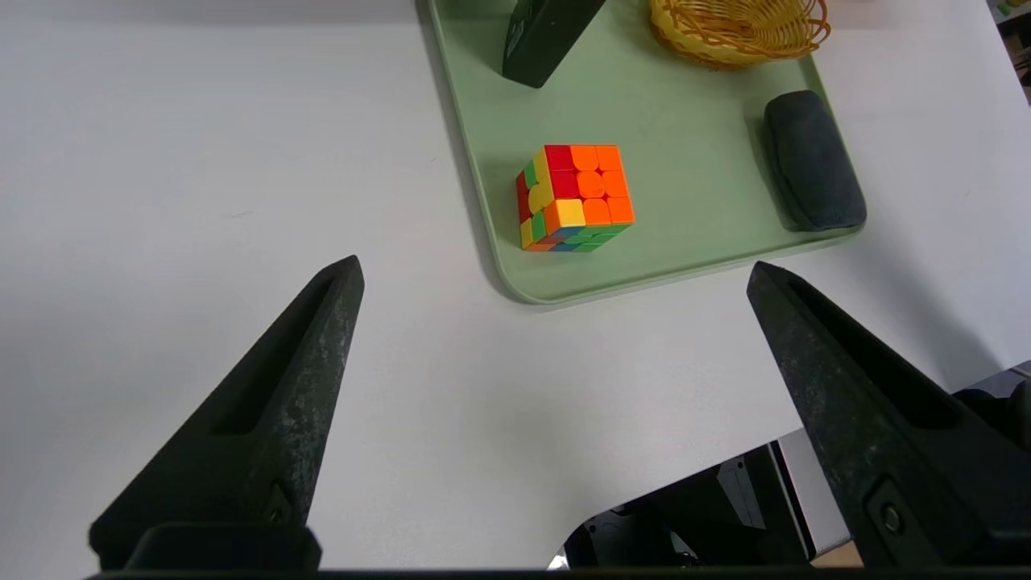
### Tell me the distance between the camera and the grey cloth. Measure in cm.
Looks like 43.1 centimeters.

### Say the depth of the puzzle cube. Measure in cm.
I'd estimate 32.3 centimeters.

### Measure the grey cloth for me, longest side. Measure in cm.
Best guess, 12.2 centimeters.

